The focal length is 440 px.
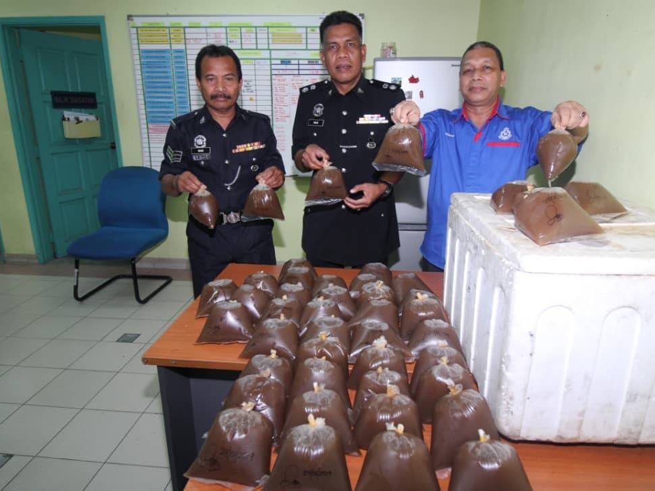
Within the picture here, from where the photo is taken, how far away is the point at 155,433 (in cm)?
211

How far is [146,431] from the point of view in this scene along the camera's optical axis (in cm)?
212

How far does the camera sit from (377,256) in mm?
2296

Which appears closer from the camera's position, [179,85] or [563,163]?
[563,163]

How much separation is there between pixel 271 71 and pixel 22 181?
2.64m

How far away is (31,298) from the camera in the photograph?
3.64 meters

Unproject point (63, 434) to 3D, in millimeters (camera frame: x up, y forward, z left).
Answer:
(-884, 2095, 1234)

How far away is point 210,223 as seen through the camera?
75.6 inches

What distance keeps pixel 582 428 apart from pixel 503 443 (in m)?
0.23

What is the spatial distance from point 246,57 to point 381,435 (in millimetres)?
3587

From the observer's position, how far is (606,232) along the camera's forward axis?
932 mm

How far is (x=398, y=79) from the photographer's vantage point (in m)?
3.10

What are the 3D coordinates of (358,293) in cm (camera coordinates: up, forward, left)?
(-16, 148, -10)

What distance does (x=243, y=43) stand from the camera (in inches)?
146

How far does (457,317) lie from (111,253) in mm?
2845

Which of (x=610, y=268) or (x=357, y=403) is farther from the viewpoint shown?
(x=357, y=403)

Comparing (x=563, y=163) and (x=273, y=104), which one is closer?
(x=563, y=163)

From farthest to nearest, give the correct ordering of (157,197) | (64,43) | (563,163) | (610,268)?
1. (64,43)
2. (157,197)
3. (563,163)
4. (610,268)

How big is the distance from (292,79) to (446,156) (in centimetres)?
229

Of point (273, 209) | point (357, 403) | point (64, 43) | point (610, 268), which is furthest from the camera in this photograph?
point (64, 43)

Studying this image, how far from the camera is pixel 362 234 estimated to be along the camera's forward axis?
2256 millimetres

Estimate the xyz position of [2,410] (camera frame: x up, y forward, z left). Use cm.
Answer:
(-83, 226, 164)

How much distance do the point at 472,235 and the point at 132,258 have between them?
309 cm
